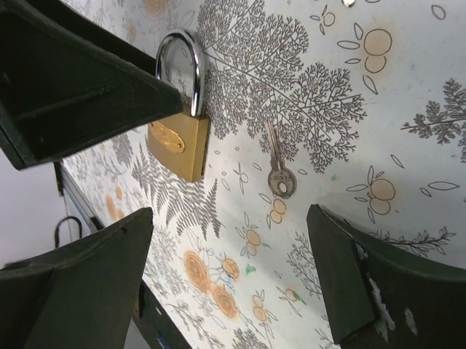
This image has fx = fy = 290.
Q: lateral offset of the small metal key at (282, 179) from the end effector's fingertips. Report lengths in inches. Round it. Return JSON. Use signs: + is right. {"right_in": 1}
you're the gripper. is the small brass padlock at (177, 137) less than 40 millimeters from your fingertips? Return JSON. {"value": false}
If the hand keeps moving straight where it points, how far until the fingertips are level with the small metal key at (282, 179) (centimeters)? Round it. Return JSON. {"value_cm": 2}
